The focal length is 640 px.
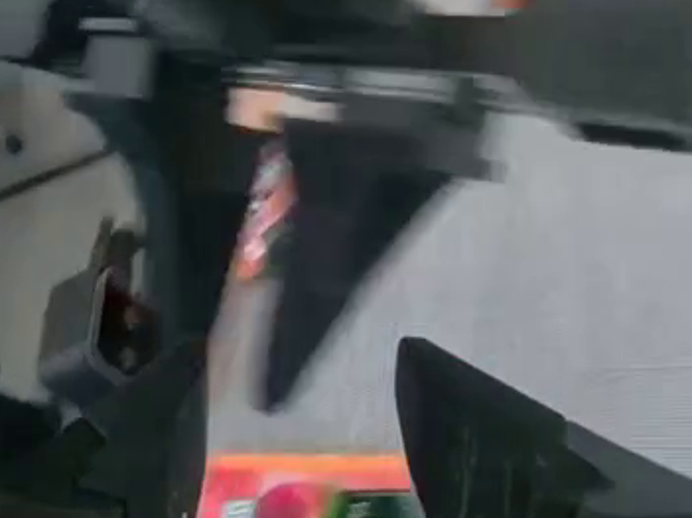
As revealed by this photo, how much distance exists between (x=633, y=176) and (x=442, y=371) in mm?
184

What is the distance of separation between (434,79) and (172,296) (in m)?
0.09

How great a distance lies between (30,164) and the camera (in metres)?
1.78

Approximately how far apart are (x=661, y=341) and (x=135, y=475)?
7.45 inches

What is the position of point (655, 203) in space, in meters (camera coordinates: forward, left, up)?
(0.239, -0.105, 0.019)

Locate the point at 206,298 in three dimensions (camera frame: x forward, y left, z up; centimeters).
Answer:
(17.6, 3.9, -1.1)

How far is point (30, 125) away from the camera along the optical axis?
1918 millimetres

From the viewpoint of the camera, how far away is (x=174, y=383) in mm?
81

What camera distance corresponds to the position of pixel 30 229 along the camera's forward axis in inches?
63.20

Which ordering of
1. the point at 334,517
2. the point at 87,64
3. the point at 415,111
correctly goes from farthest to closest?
1. the point at 334,517
2. the point at 87,64
3. the point at 415,111

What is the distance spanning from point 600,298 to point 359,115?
128 mm

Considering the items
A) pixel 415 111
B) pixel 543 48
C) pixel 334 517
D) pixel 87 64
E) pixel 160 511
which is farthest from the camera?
pixel 334 517

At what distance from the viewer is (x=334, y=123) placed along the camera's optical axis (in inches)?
5.34

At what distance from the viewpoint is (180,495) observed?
78 mm

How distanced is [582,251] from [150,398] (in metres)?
0.19

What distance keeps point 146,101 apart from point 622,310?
16.1 centimetres

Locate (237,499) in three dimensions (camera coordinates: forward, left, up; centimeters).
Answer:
(21.5, 3.7, -8.2)

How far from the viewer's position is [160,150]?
155 millimetres

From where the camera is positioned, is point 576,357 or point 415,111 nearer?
point 415,111

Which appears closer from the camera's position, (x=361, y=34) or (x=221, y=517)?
(x=361, y=34)

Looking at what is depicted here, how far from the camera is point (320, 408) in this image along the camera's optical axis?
0.23 meters

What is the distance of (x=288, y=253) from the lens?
0.14 meters
